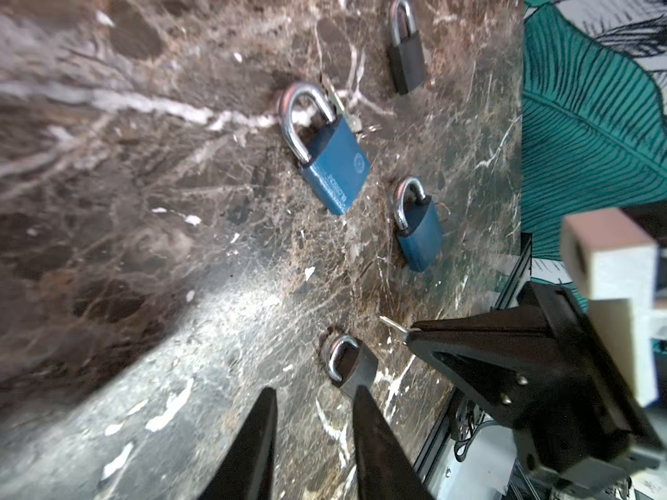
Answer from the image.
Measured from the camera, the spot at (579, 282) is 14.8 cm away.
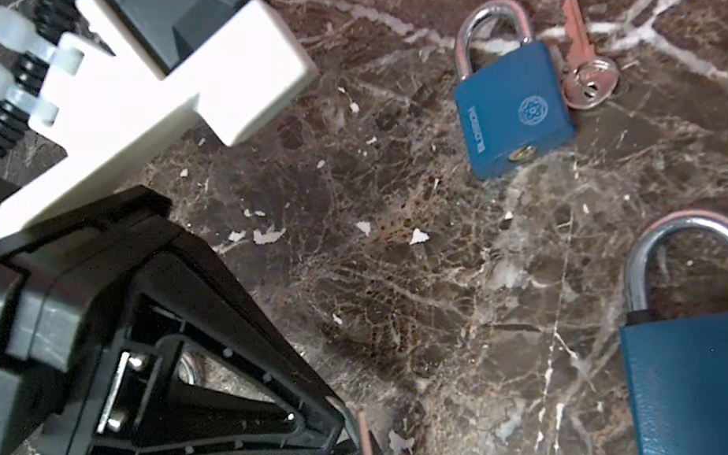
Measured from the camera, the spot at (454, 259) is 20.8 cm away.
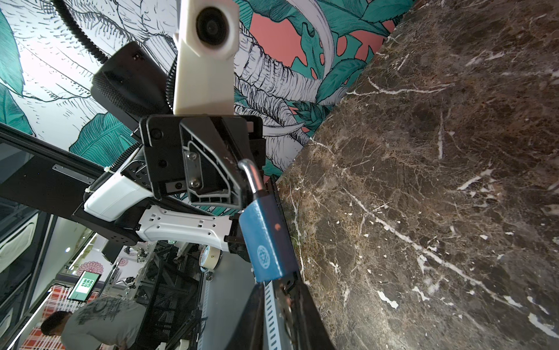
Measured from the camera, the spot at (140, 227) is 40.6 cm away.
